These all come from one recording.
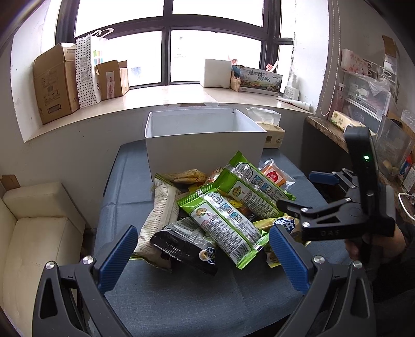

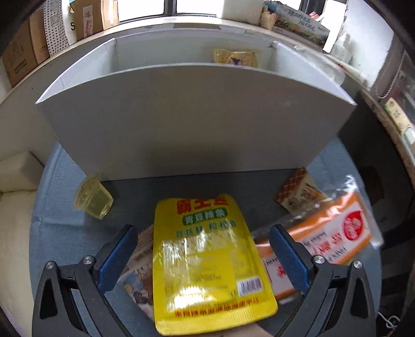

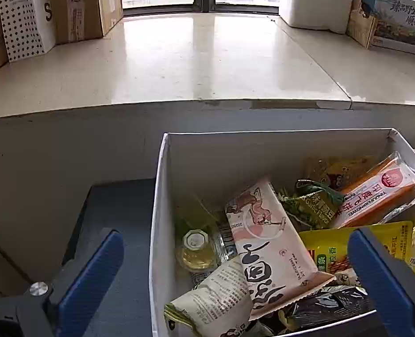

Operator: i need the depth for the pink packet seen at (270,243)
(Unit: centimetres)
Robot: The depth is 22.6cm.
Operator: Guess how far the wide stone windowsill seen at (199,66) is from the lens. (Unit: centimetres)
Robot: Maybe 39.1cm.
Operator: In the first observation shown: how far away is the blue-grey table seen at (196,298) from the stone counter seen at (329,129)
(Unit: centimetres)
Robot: 77.6cm
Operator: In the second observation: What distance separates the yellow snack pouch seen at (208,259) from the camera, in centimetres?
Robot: The camera is 10.2cm from the yellow snack pouch seen at (208,259).
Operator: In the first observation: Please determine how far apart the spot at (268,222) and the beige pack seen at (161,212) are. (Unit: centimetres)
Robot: Roughly 18.4cm in a straight line.
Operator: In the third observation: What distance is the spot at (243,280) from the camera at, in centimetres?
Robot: I'd estimate 21.0cm.
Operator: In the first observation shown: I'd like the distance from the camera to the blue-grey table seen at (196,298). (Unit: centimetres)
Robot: Looks like 19.5cm.
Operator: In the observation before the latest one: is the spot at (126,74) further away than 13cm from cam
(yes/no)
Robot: No
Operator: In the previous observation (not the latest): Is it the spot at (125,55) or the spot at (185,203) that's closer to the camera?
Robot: I'd say the spot at (185,203).
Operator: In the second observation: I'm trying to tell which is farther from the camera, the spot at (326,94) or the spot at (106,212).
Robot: The spot at (106,212) lies farther out.
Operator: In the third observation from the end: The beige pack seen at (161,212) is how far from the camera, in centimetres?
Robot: Close to 25.3cm.
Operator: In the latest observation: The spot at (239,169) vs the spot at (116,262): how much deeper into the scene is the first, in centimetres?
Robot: Looks like 20.3cm.
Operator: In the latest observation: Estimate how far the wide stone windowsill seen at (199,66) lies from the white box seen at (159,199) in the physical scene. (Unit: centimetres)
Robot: It comes to 24.5cm.
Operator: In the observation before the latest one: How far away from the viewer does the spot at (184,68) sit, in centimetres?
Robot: The depth is 7.0cm.
